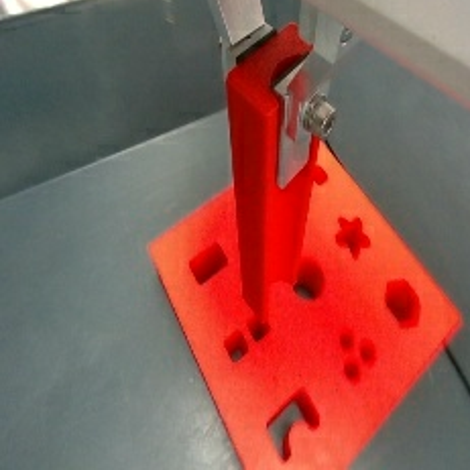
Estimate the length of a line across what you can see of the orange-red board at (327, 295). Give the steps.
True size ≈ 22.9 cm
Edge pixels: (209, 384), (401, 240)
Size in the image = √((401 - 209)² + (384 - 240)²) = 240 px
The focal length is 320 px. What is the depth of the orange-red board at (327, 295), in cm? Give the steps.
Distance = focal length × true size / size in the image = 320 × 22.9 / 240 = 30.5 cm
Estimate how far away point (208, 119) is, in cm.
48.1
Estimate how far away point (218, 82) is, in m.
0.467
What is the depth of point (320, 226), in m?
0.350
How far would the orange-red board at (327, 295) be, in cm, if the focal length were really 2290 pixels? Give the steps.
Distance = focal length × true size / size in the image = 2290 × 22.9 / 240 = 218.5 cm
